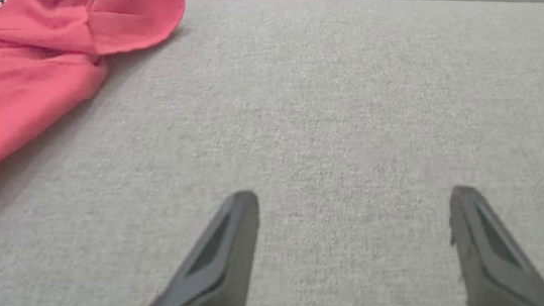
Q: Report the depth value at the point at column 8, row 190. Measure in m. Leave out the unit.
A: 0.244
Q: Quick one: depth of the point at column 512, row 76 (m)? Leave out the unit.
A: 0.282
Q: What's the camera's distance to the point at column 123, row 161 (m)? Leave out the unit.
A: 0.251
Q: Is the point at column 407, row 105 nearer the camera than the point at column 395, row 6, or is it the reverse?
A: point at column 407, row 105
